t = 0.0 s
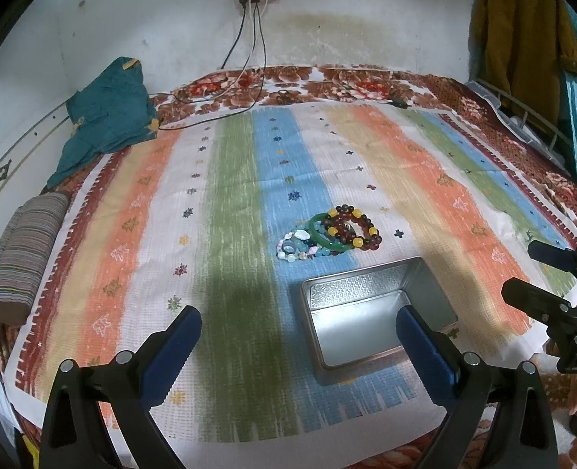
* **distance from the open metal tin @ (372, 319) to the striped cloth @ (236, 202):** 28.3 cm
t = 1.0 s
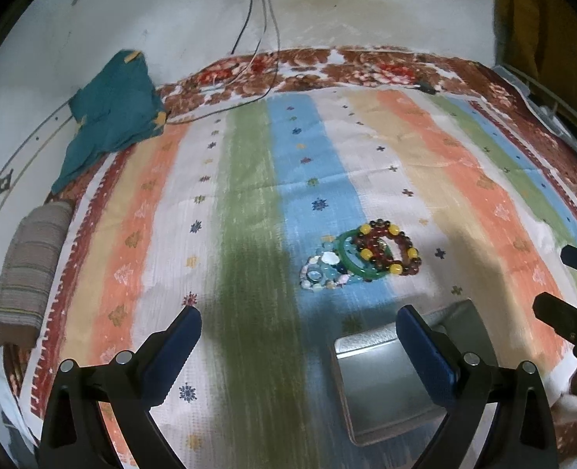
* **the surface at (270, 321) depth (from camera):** 24.6 cm
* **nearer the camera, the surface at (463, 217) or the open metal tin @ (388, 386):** the open metal tin @ (388, 386)
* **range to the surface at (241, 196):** 37.3 cm
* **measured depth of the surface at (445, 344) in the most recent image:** 6.8 cm
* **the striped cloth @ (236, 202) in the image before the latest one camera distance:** 40.2 cm
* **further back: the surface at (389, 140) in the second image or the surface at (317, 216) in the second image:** the surface at (389, 140) in the second image
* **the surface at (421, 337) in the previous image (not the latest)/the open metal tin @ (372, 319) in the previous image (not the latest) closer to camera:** the surface at (421, 337) in the previous image (not the latest)
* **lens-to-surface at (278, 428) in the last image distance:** 17.3 cm
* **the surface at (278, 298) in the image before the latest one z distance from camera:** 28.1 cm
